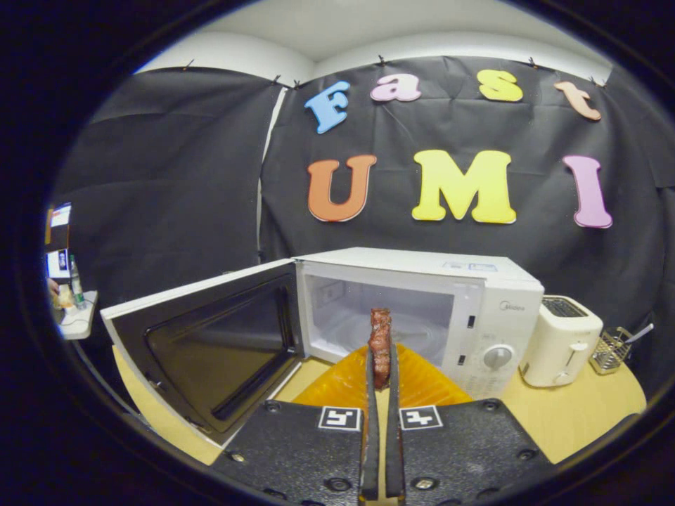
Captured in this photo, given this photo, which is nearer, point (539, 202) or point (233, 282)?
point (233, 282)

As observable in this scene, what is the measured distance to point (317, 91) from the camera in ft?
3.10

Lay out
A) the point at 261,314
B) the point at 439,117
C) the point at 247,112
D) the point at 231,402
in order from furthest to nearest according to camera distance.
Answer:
the point at 247,112 → the point at 439,117 → the point at 261,314 → the point at 231,402

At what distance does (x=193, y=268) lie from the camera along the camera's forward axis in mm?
919

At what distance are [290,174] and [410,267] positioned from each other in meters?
0.91

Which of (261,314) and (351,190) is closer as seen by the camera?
(261,314)

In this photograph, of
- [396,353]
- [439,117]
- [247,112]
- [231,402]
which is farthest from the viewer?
[247,112]

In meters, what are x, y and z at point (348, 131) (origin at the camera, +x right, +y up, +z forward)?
(0.027, 0.614, 0.870)

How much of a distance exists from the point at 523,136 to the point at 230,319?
103.9 centimetres

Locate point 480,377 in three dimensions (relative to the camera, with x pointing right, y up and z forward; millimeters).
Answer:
(204, -213, 237)

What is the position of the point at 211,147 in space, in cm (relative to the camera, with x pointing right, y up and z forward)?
(-67.9, 61.0, 91.7)

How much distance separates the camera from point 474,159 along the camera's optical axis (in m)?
0.63

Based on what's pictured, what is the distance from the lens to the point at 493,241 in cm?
62.1

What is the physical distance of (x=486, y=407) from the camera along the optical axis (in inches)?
1.96

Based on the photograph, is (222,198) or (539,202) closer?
(539,202)

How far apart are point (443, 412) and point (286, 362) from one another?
0.39m

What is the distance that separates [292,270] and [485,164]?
0.74m

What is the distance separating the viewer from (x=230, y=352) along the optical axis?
27.1 cm

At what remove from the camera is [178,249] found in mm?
871

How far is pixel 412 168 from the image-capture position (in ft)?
2.44

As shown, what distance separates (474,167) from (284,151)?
91.0 cm

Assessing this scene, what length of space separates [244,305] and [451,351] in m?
0.33

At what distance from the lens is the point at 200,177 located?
36.04 inches
